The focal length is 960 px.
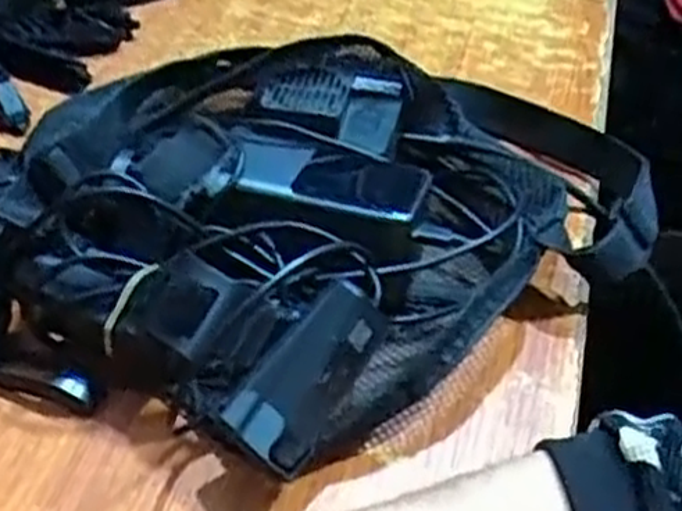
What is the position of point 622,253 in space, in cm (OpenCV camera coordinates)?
(13.0, -0.1, 44.6)

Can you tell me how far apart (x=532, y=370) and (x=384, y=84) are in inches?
6.75

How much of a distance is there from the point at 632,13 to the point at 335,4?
0.360m

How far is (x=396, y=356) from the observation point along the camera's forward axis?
0.426 meters

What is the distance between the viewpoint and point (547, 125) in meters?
0.529

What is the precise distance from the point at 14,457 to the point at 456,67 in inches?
14.26

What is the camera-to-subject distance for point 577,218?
50.0 centimetres

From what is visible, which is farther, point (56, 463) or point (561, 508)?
point (56, 463)

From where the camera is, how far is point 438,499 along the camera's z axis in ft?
1.015

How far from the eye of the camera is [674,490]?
1.005 feet

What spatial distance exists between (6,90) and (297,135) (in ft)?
0.638

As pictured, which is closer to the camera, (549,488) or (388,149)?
(549,488)

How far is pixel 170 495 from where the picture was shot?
14.59 inches

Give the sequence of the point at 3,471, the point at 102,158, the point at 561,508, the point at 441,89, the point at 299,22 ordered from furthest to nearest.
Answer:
the point at 299,22 > the point at 441,89 > the point at 102,158 > the point at 3,471 > the point at 561,508

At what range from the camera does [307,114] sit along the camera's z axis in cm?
46.8

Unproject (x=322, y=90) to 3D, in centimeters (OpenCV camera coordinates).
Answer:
(-0.9, -8.3, 48.2)

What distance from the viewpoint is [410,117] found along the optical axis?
1.644 feet

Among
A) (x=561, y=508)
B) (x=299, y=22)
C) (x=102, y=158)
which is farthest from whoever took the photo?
(x=299, y=22)

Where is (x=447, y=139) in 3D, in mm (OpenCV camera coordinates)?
(56, -61, 506)

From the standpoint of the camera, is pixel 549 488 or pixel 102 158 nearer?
pixel 549 488

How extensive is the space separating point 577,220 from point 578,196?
1.4 centimetres

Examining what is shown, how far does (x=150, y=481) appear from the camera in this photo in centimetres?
37.5

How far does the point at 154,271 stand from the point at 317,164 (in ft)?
0.319
